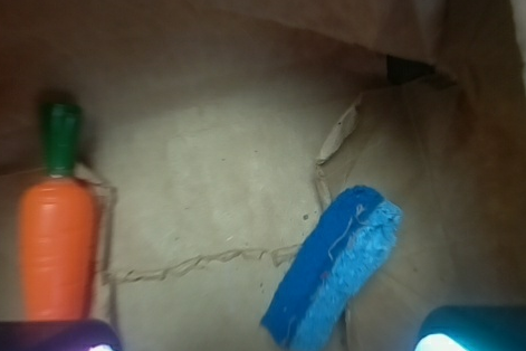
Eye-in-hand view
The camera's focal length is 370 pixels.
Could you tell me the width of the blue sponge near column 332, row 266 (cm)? Best guess: 2.8 cm.
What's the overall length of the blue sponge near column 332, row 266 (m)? I'd guess 0.068 m.
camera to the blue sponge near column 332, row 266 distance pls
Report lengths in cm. 13.6 cm or so.
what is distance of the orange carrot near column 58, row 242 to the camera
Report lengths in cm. 14.6 cm, roughly.
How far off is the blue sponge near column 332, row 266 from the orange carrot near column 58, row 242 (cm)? approx 10.9 cm
